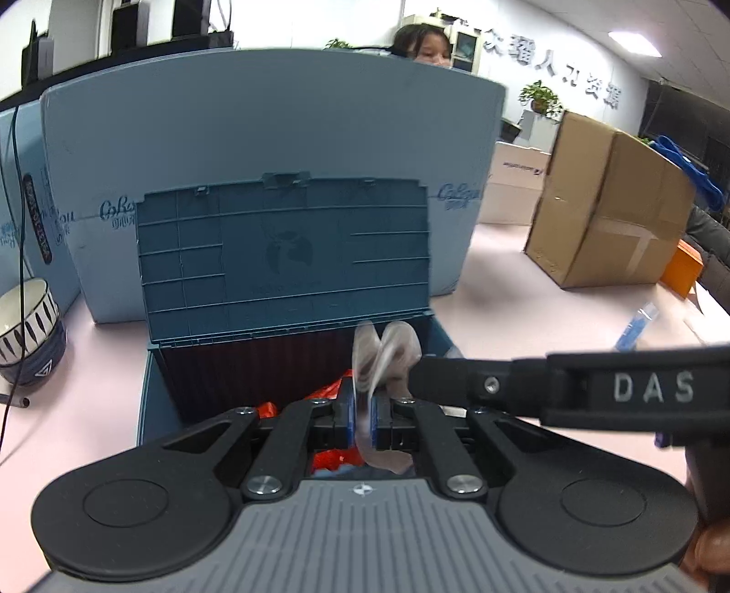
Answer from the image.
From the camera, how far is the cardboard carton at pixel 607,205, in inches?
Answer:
16.2 inches.
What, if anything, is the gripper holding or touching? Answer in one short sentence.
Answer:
It is holding a whitish, crumpled, soft-looking item between its fingertips.
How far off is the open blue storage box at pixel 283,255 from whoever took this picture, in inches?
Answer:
8.6 inches.
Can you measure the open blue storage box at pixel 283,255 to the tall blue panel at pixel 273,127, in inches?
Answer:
5.2 inches.
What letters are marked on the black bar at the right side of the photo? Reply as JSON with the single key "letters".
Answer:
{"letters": "DAS"}
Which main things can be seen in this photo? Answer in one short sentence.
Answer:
There is an open blue box with something red inside, a whitish crumpled item, blue-grey panels, a brown cardboard box, a bowl, a plant and a partly hidden person.
